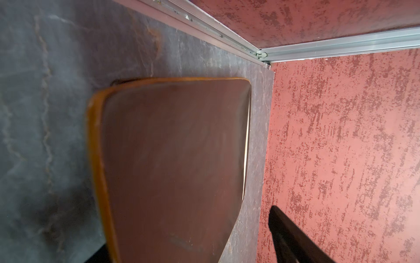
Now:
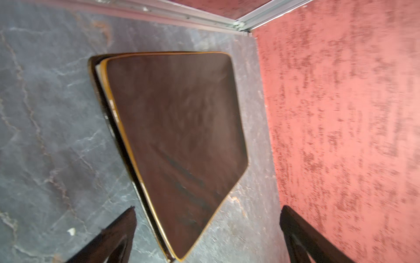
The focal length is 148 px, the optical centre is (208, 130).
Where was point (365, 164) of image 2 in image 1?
[347, 219]
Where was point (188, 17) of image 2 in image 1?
[221, 35]
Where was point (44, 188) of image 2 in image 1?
[36, 241]
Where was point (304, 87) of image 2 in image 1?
[307, 132]
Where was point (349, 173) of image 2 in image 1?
[331, 223]
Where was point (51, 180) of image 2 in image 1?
[48, 229]
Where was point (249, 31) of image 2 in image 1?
[269, 63]
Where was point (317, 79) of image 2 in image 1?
[322, 128]
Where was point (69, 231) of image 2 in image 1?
out of view
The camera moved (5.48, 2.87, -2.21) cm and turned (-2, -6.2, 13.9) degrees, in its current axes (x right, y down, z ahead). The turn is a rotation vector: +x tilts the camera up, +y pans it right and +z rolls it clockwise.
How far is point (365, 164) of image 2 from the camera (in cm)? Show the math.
In image 1: (347, 219)
Lens distortion: small, but non-square pixels can throw off triangulation
Depth: about 39.9 cm
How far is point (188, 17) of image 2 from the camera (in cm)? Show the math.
In image 1: (221, 35)
Lens distortion: small, but non-square pixels can throw off triangulation
Depth: about 29.4 cm
